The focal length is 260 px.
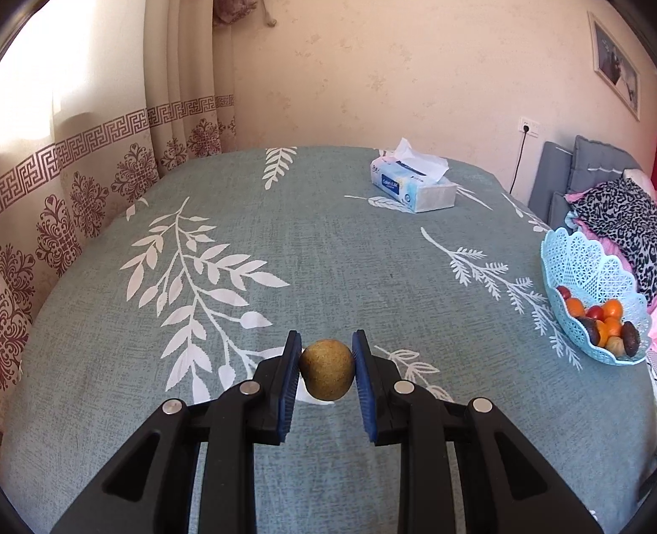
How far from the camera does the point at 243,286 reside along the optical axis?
0.801 ft

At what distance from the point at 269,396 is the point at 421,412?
0.048 m

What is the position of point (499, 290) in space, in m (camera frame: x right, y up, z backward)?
(0.195, -0.025, -0.248)

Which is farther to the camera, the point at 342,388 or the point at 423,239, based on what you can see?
the point at 423,239

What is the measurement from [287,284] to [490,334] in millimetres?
202

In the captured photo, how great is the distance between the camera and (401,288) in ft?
0.818

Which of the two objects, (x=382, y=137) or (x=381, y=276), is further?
(x=382, y=137)

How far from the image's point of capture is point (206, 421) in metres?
0.064

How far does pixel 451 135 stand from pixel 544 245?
3.527ft

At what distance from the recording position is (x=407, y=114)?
0.997 metres

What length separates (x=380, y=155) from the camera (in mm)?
510

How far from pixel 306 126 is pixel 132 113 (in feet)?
2.624

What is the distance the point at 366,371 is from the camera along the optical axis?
3.47 inches

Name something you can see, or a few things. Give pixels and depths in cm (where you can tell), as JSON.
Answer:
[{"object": "leaf-print cloth", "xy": [329, 255], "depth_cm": 28.5}, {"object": "brownish fruit", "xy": [326, 369], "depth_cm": 10.4}, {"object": "blue basket", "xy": [582, 263]}]

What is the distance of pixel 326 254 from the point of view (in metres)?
0.285

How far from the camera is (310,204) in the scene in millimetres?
367

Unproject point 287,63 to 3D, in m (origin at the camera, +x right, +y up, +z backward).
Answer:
(-0.167, 0.860, -0.837)

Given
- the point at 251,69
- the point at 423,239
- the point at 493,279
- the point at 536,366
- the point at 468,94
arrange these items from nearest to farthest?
the point at 536,366 < the point at 493,279 < the point at 423,239 < the point at 251,69 < the point at 468,94
